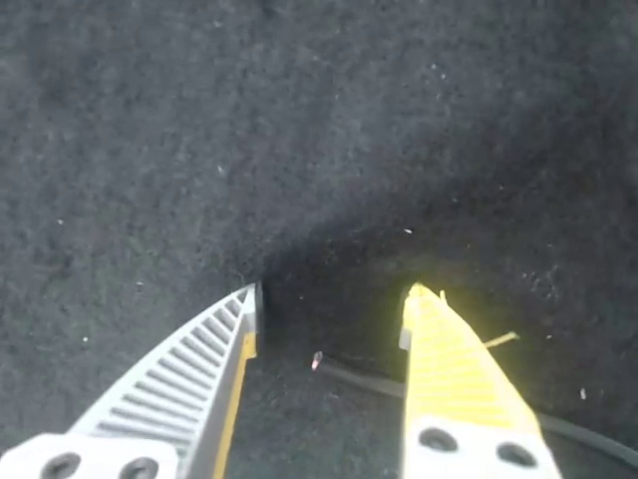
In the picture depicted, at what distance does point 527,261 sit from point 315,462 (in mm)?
82

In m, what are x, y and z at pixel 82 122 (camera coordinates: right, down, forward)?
(-0.055, -0.027, 0.111)

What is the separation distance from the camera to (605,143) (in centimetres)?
10.9

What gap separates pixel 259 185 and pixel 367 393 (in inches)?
2.57

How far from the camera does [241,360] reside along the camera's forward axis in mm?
103

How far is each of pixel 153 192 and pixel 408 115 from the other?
6.6 centimetres

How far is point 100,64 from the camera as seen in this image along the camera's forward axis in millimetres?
108

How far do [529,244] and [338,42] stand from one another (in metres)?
0.069

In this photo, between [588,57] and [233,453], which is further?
[233,453]

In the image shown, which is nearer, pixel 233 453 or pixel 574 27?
pixel 574 27

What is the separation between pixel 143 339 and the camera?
0.406 ft

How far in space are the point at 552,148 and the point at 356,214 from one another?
50 millimetres

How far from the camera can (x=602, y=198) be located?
0.113 meters

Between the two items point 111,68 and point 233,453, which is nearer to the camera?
point 111,68

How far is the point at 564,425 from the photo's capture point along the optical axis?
126 mm

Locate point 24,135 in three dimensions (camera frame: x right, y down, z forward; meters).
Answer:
(-0.069, -0.024, 0.112)

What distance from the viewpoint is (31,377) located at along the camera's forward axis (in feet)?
0.415

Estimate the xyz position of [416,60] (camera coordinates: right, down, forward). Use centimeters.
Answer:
(2.5, -4.0, 10.6)

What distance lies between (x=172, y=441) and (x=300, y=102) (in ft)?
0.251

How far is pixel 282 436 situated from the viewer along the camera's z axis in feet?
0.431

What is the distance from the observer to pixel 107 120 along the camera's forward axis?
0.111 metres
